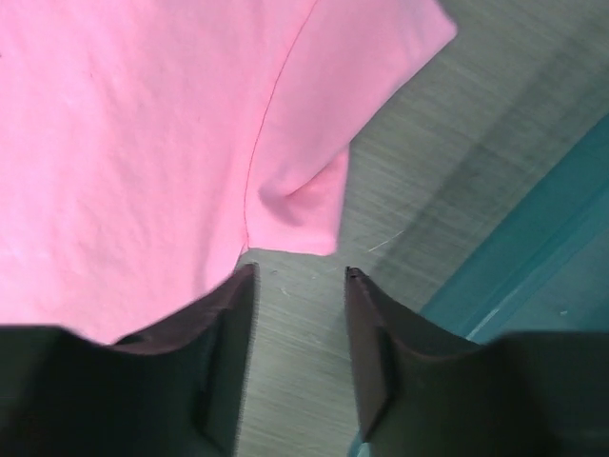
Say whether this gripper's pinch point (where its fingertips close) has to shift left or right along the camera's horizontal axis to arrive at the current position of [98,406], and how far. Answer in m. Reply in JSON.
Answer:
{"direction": "left", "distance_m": 0.021}

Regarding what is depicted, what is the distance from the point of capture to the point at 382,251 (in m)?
0.263

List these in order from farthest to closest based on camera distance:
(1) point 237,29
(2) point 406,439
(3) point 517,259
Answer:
(3) point 517,259 → (1) point 237,29 → (2) point 406,439

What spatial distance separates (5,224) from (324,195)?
0.701 feet

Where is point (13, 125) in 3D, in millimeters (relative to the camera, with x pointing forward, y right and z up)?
(224, -177, 62)

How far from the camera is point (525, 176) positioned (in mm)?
246

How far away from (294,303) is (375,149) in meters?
0.125

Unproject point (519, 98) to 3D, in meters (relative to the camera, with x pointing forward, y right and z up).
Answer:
(0.228, 0.132, 0.080)

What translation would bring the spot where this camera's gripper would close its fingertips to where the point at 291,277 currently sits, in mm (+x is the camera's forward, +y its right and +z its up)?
(119, -8, -18)

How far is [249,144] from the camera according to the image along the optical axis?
0.762ft

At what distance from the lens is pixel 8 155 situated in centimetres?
23.0

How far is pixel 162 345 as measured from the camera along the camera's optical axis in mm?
67

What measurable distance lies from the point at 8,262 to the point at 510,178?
34.8 cm

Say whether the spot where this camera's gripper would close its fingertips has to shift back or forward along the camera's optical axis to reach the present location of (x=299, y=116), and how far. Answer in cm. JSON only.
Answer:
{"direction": "forward", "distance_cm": 7.7}

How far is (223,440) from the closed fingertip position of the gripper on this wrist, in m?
0.070

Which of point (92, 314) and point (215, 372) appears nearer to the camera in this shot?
point (215, 372)

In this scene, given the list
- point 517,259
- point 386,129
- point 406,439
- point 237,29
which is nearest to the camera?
point 406,439

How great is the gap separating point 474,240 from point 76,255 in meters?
0.278

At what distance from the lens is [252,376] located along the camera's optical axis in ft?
0.987

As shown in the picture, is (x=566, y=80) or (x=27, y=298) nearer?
(x=566, y=80)

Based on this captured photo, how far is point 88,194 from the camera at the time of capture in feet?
0.790

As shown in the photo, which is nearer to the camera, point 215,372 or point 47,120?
point 215,372

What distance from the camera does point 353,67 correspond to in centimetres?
21.7

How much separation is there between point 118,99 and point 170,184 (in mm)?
58

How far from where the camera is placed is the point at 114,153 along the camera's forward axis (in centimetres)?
23.2

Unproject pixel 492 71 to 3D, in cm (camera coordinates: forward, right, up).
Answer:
(22.2, 11.2, 9.4)

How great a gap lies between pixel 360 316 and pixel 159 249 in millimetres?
194
